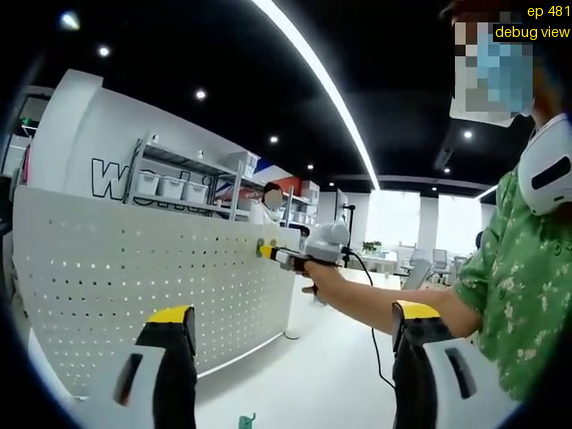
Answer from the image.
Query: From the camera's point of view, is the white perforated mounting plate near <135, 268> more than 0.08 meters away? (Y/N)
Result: Y
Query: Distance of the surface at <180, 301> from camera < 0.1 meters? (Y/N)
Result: N
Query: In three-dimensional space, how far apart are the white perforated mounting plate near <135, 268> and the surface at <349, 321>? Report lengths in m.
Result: 0.78 meters
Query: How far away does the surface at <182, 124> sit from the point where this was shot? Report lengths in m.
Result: 2.33 meters
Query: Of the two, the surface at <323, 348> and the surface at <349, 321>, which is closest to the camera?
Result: the surface at <323, 348>
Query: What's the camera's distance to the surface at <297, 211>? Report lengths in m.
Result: 4.81 meters
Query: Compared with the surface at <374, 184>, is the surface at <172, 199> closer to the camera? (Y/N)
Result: Y
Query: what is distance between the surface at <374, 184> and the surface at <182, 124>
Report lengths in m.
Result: 4.72 meters
